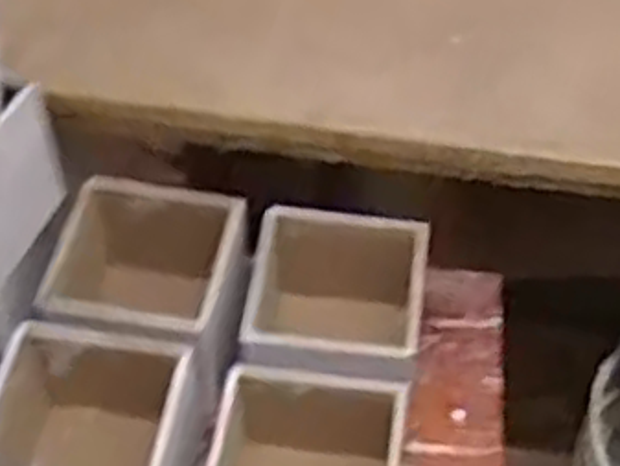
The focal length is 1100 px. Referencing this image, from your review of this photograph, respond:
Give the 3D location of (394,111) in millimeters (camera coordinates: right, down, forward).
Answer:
(56, -80, 728)

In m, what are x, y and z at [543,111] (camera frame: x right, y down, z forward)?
(0.158, -0.082, 0.738)

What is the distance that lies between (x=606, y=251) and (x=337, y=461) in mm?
677

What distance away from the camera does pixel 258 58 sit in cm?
74.8

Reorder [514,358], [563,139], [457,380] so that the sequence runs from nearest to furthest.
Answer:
1. [563,139]
2. [457,380]
3. [514,358]

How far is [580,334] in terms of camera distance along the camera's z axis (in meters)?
1.268

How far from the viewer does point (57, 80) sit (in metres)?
0.744

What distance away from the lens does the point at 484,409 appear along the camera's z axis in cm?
80.0

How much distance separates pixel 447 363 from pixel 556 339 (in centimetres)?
47.2

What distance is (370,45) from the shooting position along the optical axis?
2.540ft

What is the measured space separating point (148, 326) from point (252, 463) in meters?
0.137

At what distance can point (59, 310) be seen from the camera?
72.4cm

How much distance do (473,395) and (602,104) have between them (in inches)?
9.11

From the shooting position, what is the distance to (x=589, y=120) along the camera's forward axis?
0.732 m

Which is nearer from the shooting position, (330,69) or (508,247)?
(330,69)

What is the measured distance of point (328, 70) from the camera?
74.5 cm

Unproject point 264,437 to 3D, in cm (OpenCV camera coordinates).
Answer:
(-3.2, 14.4, 78.2)

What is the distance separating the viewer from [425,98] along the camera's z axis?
742 mm

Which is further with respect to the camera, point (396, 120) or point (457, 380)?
point (457, 380)

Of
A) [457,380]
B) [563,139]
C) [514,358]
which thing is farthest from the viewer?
[514,358]

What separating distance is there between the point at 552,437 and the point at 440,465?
0.556 metres

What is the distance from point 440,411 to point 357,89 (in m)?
0.245

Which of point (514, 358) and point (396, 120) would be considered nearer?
point (396, 120)
